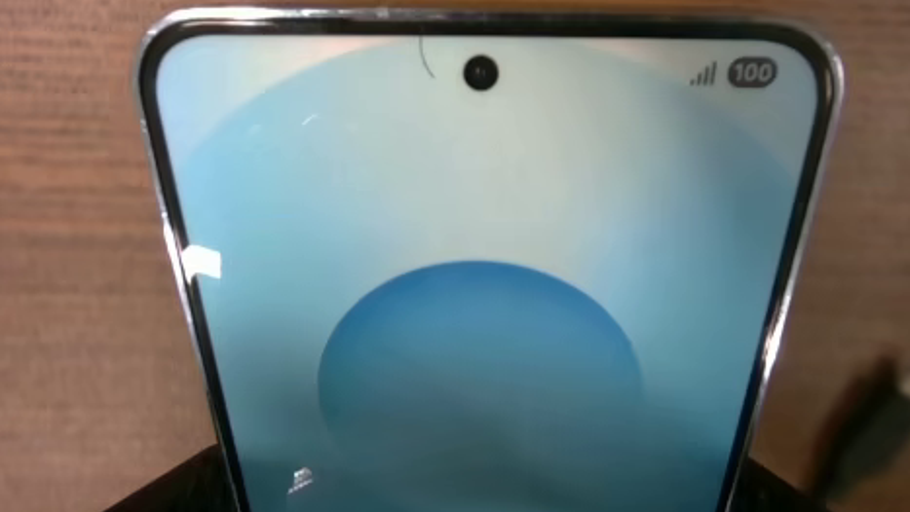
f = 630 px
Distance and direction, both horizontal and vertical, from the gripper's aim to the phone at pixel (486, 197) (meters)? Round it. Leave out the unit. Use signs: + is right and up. 0.00, 0.05
